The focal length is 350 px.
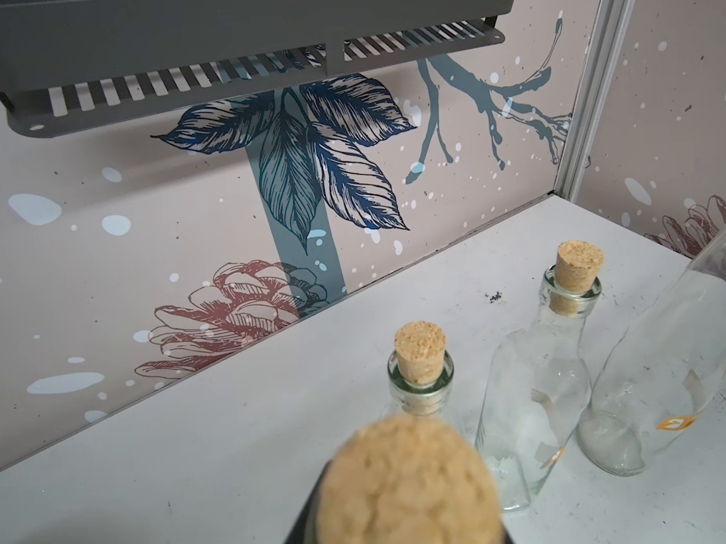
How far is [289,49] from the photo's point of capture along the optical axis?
248mm

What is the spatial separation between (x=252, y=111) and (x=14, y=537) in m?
0.472

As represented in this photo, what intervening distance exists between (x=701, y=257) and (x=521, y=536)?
0.889 ft

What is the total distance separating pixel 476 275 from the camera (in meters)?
0.577

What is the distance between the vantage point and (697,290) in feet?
0.716

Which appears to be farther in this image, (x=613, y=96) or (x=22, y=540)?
(x=613, y=96)

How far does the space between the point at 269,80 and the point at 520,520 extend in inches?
16.50

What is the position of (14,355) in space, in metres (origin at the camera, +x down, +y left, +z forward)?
(0.085, 0.371, 0.408)

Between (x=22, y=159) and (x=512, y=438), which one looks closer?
(x=512, y=438)

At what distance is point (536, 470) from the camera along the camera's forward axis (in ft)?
0.834

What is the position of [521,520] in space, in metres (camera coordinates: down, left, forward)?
(0.224, -0.152, 0.317)

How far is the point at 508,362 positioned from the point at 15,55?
31.4 cm

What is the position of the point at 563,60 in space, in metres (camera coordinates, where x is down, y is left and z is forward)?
(-0.362, -0.369, 0.609)

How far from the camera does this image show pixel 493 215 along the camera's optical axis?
0.721 meters

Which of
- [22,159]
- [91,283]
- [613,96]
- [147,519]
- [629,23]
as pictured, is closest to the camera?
[22,159]

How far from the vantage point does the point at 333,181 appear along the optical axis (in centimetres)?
50.5

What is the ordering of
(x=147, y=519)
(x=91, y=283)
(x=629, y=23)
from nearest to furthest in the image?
(x=147, y=519) < (x=91, y=283) < (x=629, y=23)

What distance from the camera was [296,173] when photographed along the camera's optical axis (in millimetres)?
473

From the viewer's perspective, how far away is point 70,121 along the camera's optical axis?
22.3 cm

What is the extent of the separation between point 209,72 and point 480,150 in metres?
0.492

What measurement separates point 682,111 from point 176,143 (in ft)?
2.485

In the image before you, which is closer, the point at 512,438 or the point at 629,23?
the point at 512,438

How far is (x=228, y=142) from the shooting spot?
0.417 metres
